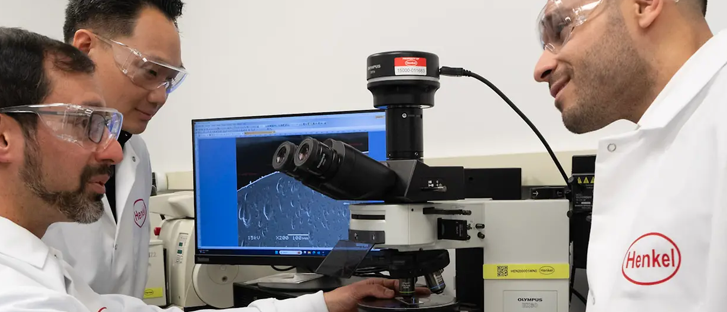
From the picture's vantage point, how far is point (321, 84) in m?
2.36

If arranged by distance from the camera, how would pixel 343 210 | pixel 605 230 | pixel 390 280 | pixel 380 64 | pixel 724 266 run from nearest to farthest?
pixel 724 266 < pixel 605 230 < pixel 380 64 < pixel 390 280 < pixel 343 210

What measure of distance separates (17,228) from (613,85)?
90cm

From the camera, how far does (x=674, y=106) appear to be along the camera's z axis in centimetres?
86

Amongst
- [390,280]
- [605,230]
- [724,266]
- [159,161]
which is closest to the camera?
[724,266]

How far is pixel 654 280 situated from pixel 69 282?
894 mm

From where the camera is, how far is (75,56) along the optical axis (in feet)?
3.72

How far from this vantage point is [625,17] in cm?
96

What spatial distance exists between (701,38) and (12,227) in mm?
1037

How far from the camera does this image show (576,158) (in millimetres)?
1359

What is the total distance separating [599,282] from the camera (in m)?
0.89

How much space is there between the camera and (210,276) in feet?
6.65

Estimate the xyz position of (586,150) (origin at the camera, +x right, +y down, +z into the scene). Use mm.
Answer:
(534, -14, 1599)

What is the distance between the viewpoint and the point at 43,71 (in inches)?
42.1

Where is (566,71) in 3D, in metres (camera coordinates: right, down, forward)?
(0.31, -0.13, 1.03)

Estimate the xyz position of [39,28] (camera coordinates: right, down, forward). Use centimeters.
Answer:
(-150, -59, 334)

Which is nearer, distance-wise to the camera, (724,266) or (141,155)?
(724,266)

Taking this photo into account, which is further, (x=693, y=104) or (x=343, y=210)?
(x=343, y=210)

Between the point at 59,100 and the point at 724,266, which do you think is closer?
the point at 724,266

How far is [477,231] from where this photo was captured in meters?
1.22

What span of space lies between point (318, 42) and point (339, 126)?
2.43ft

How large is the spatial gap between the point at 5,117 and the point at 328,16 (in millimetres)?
1423

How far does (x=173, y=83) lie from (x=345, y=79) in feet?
2.45
